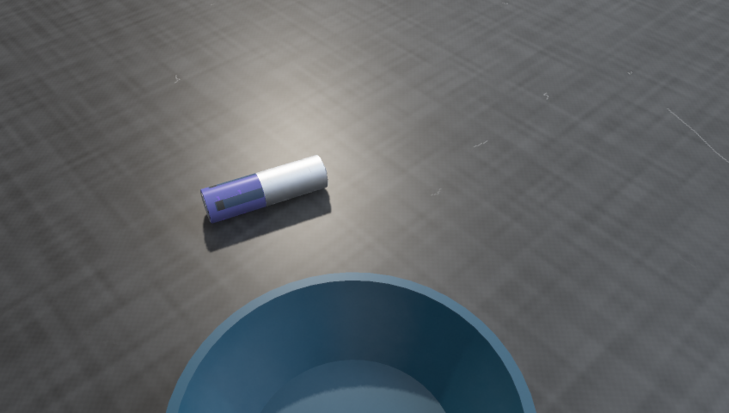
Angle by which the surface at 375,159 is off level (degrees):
0
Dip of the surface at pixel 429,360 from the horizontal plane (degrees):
52
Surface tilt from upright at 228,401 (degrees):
37
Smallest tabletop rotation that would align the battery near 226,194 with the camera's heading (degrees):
66
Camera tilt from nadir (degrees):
44
